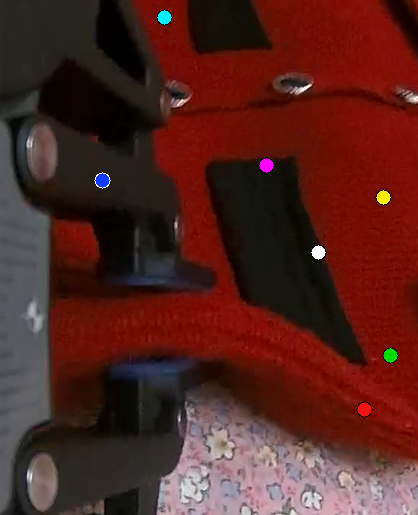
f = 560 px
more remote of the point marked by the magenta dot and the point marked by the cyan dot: point marked by the cyan dot
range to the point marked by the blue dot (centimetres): 7.7
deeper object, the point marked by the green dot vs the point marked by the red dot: point marked by the green dot
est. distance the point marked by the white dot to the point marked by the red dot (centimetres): 10.4
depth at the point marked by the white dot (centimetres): 23.6
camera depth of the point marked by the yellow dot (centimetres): 26.6
